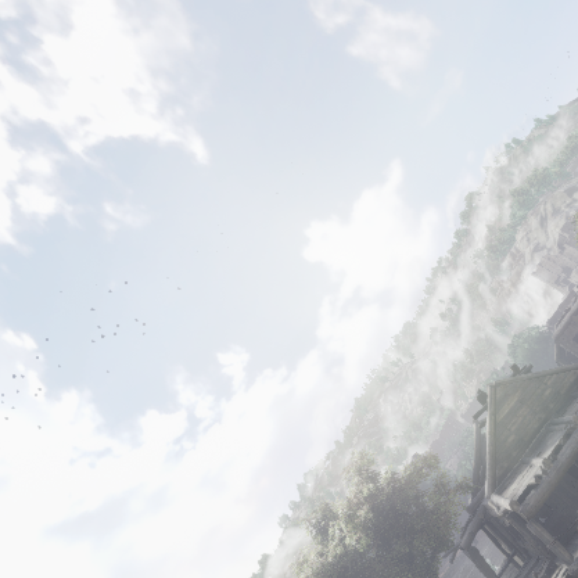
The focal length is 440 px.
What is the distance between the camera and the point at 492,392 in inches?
844

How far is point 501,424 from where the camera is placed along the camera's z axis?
68.2 feet

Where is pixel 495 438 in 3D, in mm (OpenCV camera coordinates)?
(10060, 7191, 20585)

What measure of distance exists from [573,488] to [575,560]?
3.75 metres

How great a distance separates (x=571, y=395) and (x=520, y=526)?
6542 mm

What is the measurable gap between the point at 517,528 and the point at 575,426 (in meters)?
5.05

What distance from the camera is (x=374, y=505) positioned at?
27.7 m

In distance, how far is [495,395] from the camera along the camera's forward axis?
841 inches

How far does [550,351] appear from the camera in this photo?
67.2 m

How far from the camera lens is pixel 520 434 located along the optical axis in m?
20.4

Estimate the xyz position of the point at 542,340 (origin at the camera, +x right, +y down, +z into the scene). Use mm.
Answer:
(44318, 8892, 72364)

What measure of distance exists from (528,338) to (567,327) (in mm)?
45208

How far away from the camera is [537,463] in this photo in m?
18.0

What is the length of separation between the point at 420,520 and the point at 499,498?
39.9ft

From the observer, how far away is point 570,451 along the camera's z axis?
17.3 metres

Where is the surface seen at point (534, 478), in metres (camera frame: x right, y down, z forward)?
(10.17, 7.79, 17.44)

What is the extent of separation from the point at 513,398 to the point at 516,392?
32 cm

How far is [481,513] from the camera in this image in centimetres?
2279
